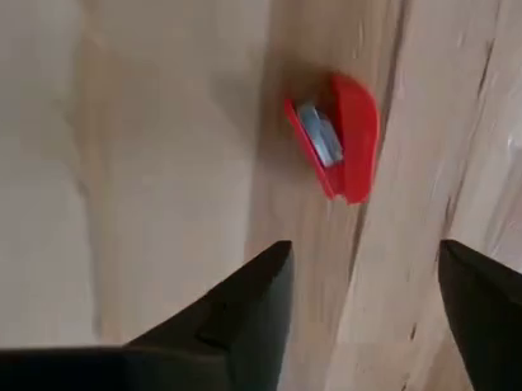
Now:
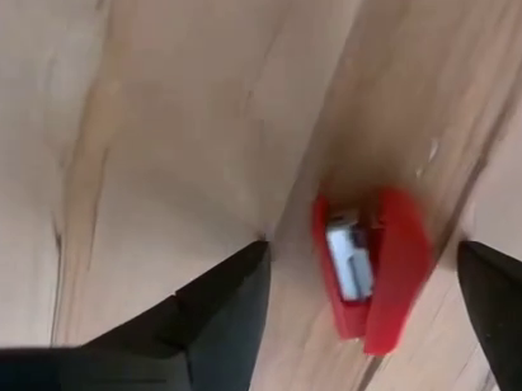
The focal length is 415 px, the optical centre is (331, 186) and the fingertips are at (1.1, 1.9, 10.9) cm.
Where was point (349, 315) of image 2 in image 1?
[331, 178]
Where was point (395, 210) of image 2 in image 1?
[344, 87]
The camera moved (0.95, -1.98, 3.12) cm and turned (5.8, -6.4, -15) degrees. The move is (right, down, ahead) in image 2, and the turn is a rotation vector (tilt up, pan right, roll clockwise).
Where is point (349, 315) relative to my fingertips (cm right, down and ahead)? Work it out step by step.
Same point in image 1: (331, 178)
Lens distortion: small
Without the rotation = (331, 178) rotated by (-5.8, 6.4, 15) degrees = (374, 226)
Parallax in y = 226 - 315 = -89 px
Pixels from centre = 226 - 186 = 40 px
Depth = (focal length * move down - pixels from centre * move ahead) / parallax = (415 * (-1.98) - 40 * 3.12) / (-89) = (-821.7 - 124.8) / (-89) = -946.5 / (-89) = 10.6 cm
Right of the camera = (x - centre x) * depth / focal length = (349 - 331) * 10.6 / 415 = 0.5 cm
Down from the camera = (y - centre y) * depth / focal length = (315 - 186) * 10.6 / 415 = 3.3 cm
Offset = (right, down, depth) - fingertips = (0.5, 3.3, 10.6) - (1.1, 1.9, 10.9) = (-0.6, 1.4, -0.3) cm
Would closing now pinch that exact spot? maybe
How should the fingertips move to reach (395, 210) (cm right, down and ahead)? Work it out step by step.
Same point in image 1: (344, 87)
Lens distortion: small
Without the rotation = (344, 87) rotated by (-5.8, 6.4, 15) degrees = (409, 142)
Parallax in y = 142 - 210 = -68 px
Pixels from centre = 142 - 186 = -44 px
Depth = (focal length * move down - pixels from centre * move ahead) / parallax = (415 * (-1.98) - (-44) * 3.12) / (-68) = (-821.7 - (-137.28)) / (-68) = -684.42 / (-68) = 10.1 cm
Right of the camera = (x - centre x) * depth / focal length = (395 - 331) * 10.1 / 415 = 1.6 cm
Down from the camera = (y - centre y) * depth / focal length = (210 - 186) * 10.1 / 415 = 0.6 cm
Offset = (right, down, depth) - fingertips = (1.6, 0.6, 10.1) - (1.1, 1.9, 10.9) = (0.5, -1.3, -0.8) cm
Would closing now pinch that exact spot? maybe
